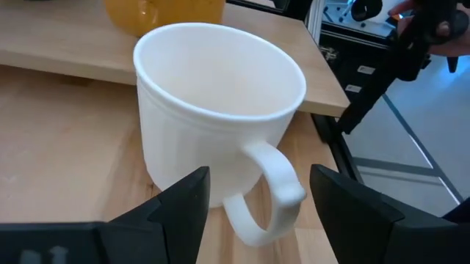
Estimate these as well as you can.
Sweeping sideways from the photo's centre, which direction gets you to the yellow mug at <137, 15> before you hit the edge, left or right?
Left.
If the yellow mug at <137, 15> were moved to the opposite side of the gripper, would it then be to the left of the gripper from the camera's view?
No.
